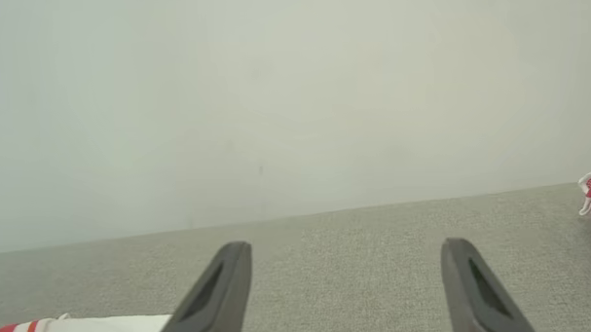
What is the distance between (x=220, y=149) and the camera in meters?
0.642

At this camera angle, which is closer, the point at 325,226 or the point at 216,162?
the point at 325,226

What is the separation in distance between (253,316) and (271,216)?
13.96 inches

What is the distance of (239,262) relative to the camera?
0.337 feet

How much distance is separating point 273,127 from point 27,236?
408 mm

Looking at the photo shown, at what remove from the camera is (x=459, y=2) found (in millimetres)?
539

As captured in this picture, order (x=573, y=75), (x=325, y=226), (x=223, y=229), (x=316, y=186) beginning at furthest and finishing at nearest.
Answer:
(x=316, y=186), (x=573, y=75), (x=223, y=229), (x=325, y=226)

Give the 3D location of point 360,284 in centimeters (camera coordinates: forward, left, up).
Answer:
(31.5, -4.4, -8.1)

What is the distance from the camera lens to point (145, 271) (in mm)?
404

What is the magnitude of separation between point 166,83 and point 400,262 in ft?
1.345

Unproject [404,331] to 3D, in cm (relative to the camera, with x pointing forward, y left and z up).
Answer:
(26.1, -6.3, -9.6)

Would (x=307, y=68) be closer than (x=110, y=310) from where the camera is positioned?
No

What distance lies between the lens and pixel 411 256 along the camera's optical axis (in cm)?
33.8

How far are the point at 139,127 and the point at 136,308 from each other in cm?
34.9

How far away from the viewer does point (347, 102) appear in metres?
0.593

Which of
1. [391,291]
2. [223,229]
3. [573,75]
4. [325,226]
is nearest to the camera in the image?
[391,291]

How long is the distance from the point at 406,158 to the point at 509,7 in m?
0.204

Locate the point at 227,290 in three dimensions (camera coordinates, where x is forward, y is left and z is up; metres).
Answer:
(0.095, 0.014, -0.025)

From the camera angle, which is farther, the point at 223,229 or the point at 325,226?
the point at 223,229

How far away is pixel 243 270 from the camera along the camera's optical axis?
10.5 centimetres

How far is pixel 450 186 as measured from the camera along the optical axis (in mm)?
599

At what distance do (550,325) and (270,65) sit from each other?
447 mm

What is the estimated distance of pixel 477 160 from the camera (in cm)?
58.3
